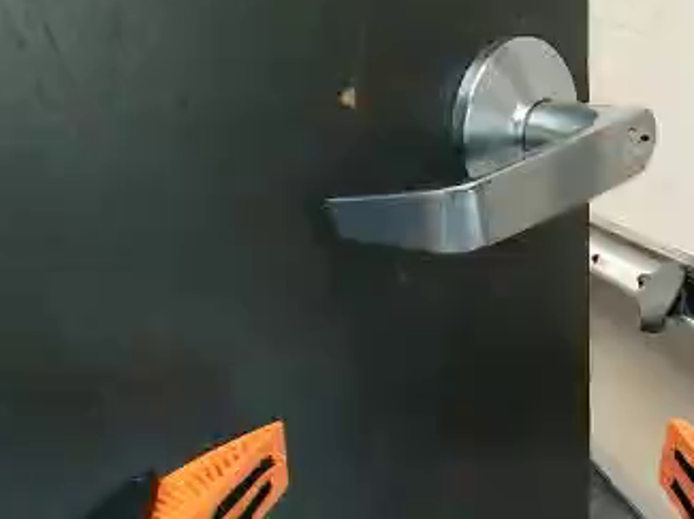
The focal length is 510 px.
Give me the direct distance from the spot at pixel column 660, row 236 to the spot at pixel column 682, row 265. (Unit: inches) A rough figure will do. 4
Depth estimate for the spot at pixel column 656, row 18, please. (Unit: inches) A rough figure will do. 26
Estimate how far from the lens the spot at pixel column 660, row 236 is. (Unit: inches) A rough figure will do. 28
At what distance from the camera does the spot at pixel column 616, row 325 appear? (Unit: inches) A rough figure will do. 42
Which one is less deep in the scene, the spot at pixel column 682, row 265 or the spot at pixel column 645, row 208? spot at pixel column 682, row 265
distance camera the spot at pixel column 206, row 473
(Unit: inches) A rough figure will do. 6
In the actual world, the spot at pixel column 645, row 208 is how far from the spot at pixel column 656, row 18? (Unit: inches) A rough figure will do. 10
